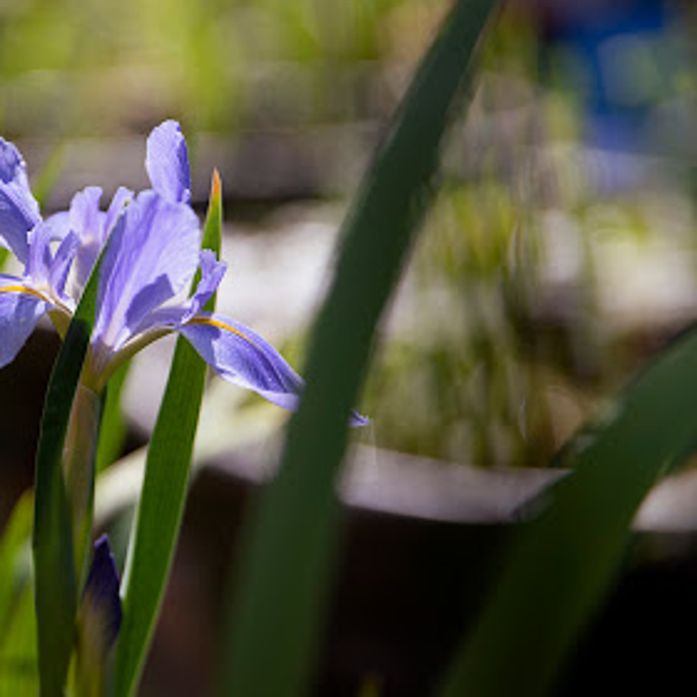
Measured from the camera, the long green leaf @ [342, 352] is 436 mm away.
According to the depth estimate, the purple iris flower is 473 mm from the camera.
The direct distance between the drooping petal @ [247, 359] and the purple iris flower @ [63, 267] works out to 48 mm.
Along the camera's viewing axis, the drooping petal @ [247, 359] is 464 mm out.
